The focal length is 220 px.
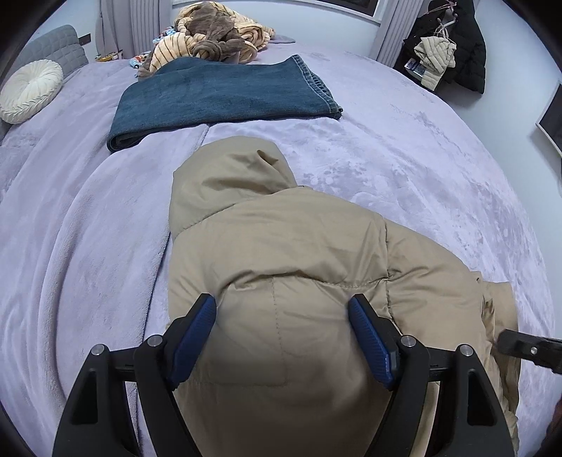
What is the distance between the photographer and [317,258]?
117 mm

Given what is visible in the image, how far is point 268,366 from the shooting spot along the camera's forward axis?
9.2 centimetres

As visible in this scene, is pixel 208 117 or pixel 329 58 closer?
pixel 208 117

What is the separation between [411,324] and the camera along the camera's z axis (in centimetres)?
10.3

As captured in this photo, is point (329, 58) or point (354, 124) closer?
point (354, 124)

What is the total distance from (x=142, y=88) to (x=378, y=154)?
0.470 meters

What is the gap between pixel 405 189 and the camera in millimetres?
270

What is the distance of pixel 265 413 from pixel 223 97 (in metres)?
0.413

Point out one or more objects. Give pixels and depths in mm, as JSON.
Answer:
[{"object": "tan puffer jacket", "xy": [281, 253], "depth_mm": 118}, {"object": "folded jeans", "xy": [218, 95], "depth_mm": 310}]

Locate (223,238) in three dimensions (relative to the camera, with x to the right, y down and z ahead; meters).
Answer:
(-0.036, -0.001, 0.127)

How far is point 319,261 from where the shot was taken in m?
0.116

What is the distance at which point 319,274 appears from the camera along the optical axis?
114 millimetres

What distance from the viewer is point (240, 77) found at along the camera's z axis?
1.148 ft

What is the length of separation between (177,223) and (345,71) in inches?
30.96

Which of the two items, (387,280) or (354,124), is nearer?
(387,280)

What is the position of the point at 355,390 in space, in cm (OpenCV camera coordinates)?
(3.7, 7.6, 8.6)

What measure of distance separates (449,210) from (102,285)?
465mm

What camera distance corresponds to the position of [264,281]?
113mm
